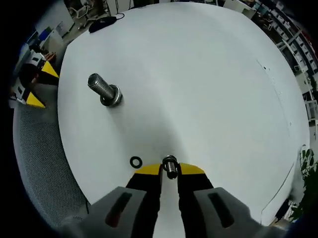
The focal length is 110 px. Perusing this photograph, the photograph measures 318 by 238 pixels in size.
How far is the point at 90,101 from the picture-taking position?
0.159 m

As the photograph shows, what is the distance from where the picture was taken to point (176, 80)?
167mm

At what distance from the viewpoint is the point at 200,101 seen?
161mm

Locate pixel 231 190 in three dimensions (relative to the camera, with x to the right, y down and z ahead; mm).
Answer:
(127, 138, 131)

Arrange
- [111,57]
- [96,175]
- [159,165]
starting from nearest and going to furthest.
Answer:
[159,165]
[96,175]
[111,57]

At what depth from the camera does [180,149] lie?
5.77 inches

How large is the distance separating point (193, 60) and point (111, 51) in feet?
0.593

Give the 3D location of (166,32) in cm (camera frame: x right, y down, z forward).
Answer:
(0.4, -20.9, 19.4)

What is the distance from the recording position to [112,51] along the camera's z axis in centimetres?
18.2

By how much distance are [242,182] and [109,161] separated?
247 mm

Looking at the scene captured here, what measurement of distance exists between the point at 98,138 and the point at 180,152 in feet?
0.436

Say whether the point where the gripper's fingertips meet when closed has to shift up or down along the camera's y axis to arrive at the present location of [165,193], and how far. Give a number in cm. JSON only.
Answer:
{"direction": "down", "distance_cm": 6.3}

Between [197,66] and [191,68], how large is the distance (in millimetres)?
14

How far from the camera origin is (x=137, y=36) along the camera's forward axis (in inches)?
7.55

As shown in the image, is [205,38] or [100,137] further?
[205,38]

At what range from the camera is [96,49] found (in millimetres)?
187

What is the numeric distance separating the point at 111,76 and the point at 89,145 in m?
0.135

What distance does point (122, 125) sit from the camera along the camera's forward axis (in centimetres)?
15.2

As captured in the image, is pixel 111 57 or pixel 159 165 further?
pixel 111 57

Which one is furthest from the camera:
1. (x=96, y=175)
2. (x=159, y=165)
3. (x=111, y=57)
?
(x=111, y=57)

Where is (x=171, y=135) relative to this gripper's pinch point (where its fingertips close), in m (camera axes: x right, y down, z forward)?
(-0.002, -0.030, 0.023)

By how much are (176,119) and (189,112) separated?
22 mm

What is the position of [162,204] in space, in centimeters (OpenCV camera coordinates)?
(-0.5, 14.3, 12.9)

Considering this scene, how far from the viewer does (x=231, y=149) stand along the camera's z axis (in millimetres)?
147

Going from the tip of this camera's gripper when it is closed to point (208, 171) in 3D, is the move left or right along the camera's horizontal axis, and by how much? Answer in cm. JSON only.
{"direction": "right", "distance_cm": 5.7}

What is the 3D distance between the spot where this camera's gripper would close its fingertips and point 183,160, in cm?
2.4

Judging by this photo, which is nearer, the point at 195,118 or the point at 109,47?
the point at 195,118
